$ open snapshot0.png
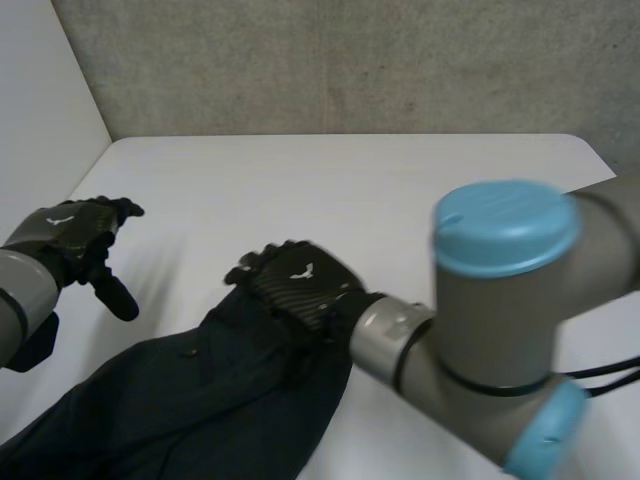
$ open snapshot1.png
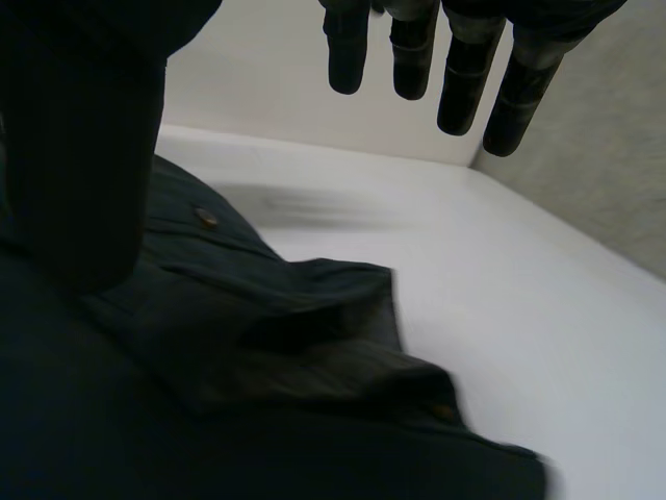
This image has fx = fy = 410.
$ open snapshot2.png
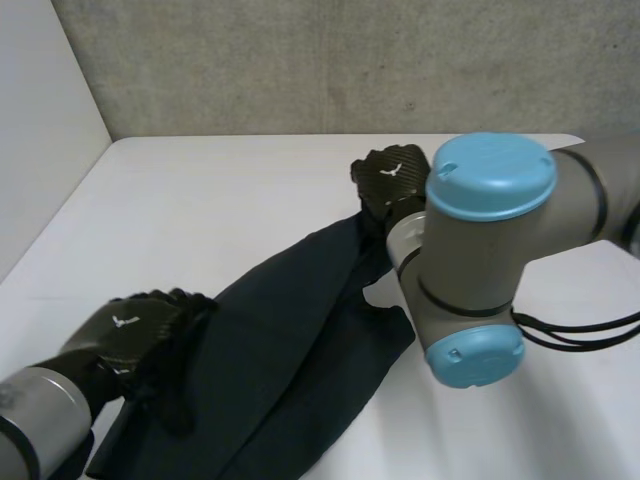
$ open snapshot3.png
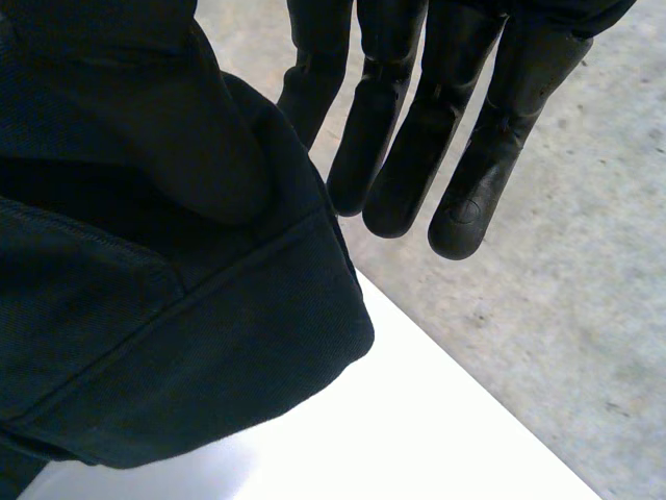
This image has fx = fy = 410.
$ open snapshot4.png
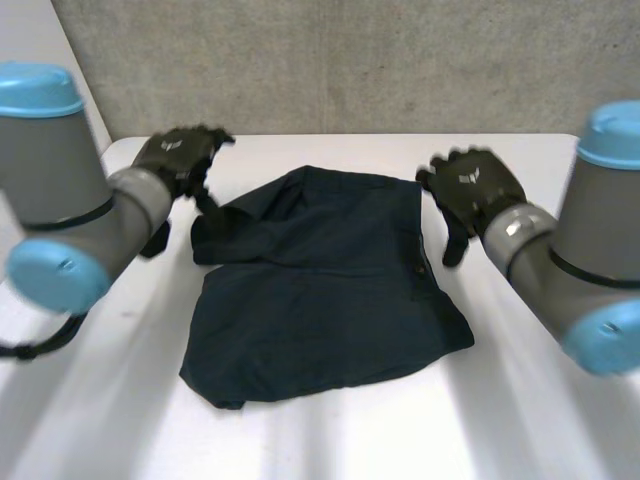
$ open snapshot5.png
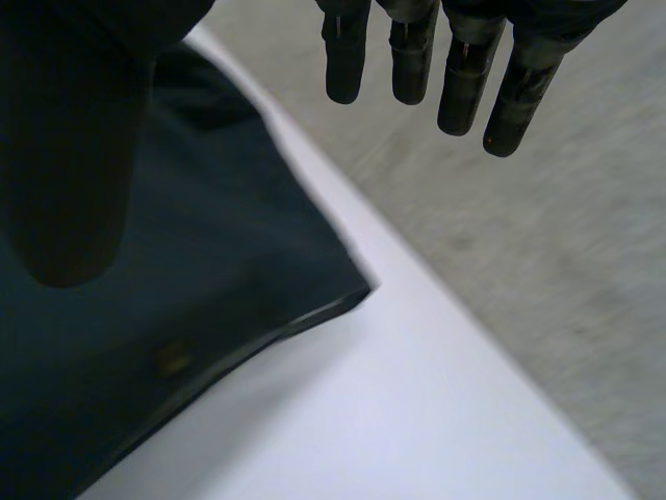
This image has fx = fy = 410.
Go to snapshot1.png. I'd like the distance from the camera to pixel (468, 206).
64 cm from the camera.

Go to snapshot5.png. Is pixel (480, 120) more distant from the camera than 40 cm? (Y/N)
Y

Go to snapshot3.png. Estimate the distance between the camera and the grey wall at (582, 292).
Depth: 56 cm.

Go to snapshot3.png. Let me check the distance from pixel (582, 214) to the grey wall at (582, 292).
Just about 11 cm.

